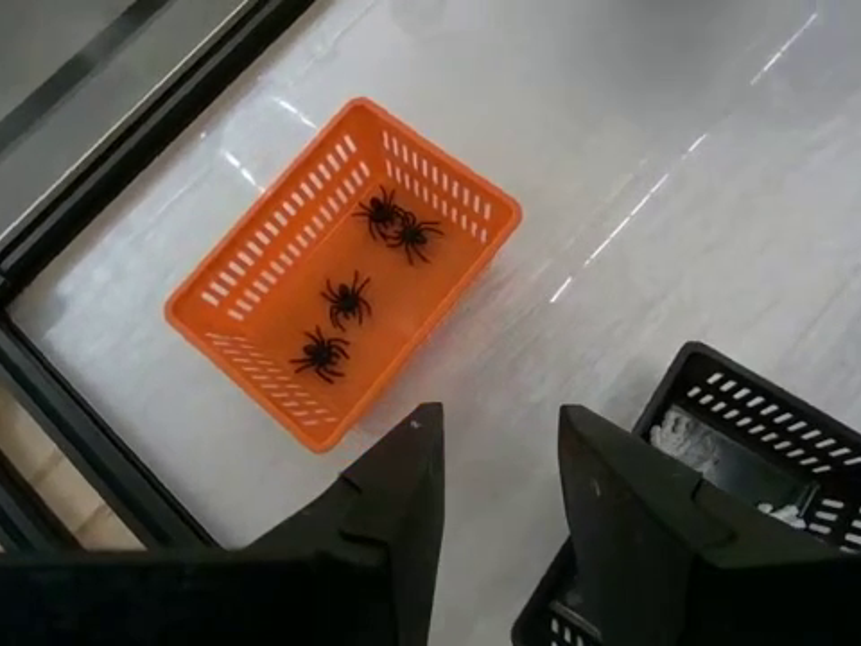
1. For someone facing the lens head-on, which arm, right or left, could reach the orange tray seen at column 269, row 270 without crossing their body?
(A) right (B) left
A
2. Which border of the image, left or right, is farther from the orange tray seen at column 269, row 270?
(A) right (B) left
A
